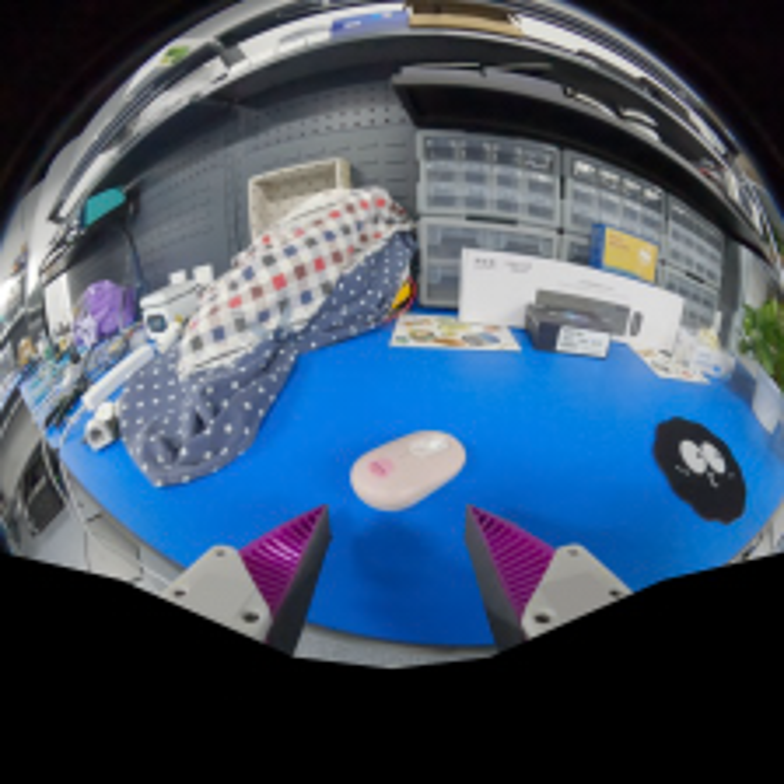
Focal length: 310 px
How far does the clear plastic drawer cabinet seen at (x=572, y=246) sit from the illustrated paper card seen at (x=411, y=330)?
15.0 in
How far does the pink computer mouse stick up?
1.2 in
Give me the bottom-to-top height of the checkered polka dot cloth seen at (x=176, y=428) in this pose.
5.5 in
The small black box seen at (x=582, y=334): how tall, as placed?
2.1 in
